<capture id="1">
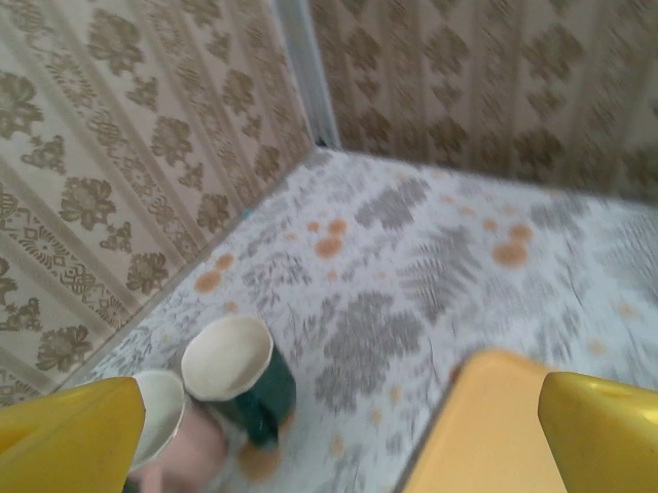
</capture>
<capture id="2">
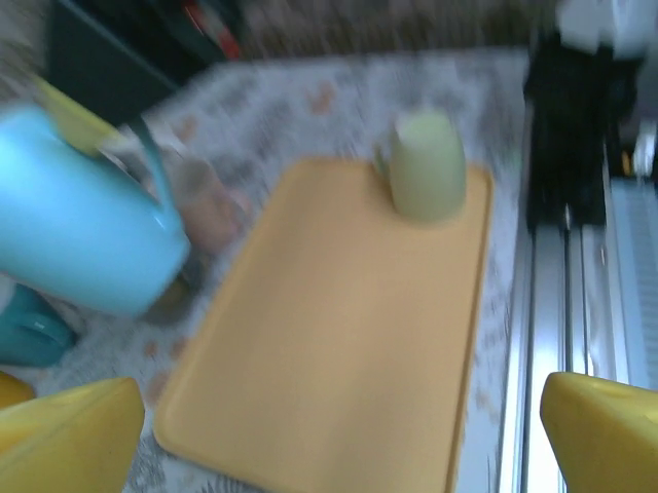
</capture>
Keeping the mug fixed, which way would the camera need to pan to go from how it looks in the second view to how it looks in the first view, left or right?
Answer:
right
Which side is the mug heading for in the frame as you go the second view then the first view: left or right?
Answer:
left
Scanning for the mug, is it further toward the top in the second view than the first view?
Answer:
yes
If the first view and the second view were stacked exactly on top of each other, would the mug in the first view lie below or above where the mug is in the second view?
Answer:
below
